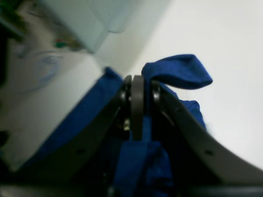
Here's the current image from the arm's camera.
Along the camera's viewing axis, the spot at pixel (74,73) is 50.1 centimeters out.
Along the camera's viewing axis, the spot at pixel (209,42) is 34.8 centimeters out.
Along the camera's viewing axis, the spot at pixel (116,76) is 41.3 centimeters out.
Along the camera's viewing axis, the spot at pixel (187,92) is 32.2 centimeters out.
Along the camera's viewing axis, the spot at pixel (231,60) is 31.0 centimeters out.
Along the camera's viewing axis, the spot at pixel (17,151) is 46.8 centimeters out.
